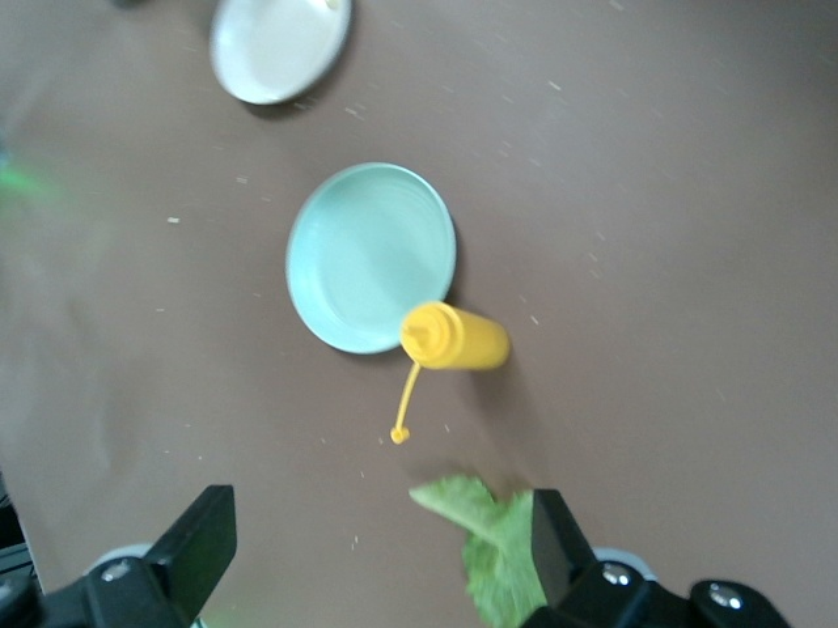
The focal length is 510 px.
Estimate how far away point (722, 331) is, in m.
0.408
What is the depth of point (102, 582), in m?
0.100
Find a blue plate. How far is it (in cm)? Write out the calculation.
Location: (371, 242)
Edge pixels: (303, 321), (432, 189)
Size in pixels = √((432 − 303)² + (321 − 189)²) = 185 px
Physical size ≈ 19.8 cm
Distance = focal length × physical size ÷ size in pixels = 510 × 19.8 ÷ 185 = 54.6 cm
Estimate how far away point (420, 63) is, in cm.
54.8
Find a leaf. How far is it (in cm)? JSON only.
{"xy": [504, 588], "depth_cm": 44.3}
